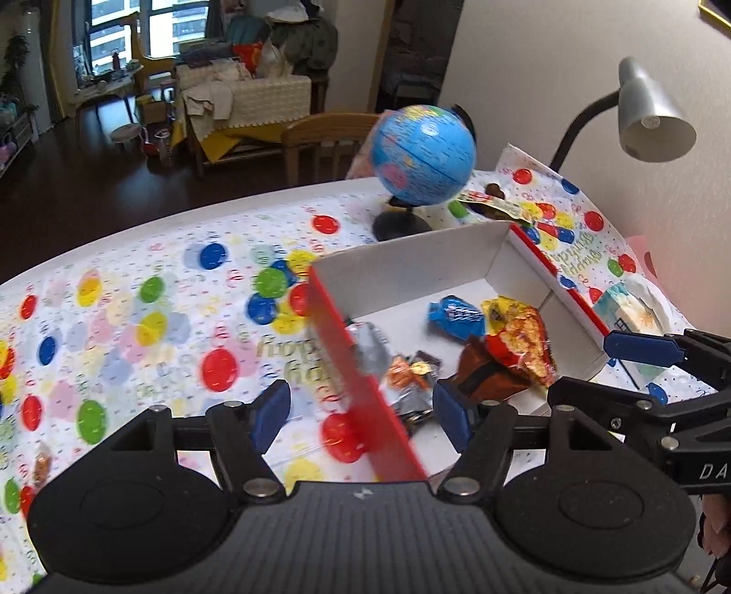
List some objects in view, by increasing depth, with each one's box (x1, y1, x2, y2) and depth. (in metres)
1. small wrapped snack: [450, 336, 531, 404]; 0.285 m
2. small wrapped snack: [399, 409, 434, 438]; 0.310 m
3. small wrapped snack: [482, 296, 557, 388]; 0.337 m
4. blue globe: [371, 106, 476, 207]; 0.370 m
5. blue snack packet: [428, 295, 486, 341]; 0.384 m
6. red and white box: [309, 221, 608, 482]; 0.396 m
7. wooden chair: [281, 112, 380, 187]; 0.767 m
8. wooden chair: [120, 11, 176, 95]; 2.876 m

